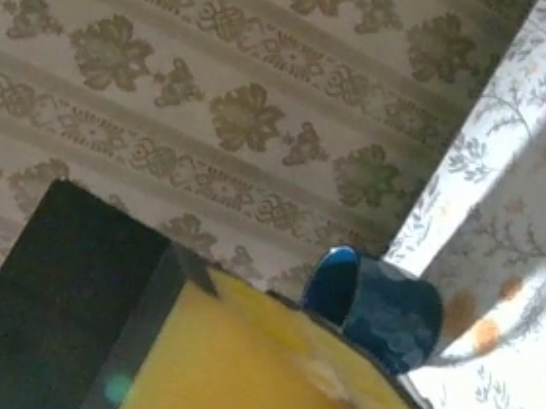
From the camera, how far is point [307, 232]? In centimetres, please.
78.0 cm
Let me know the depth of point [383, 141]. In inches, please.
29.9 in
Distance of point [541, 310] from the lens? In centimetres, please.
50.1 cm
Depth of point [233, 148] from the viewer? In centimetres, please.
73.3 cm
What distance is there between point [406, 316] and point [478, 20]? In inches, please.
12.6 in
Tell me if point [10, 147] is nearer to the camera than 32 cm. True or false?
false
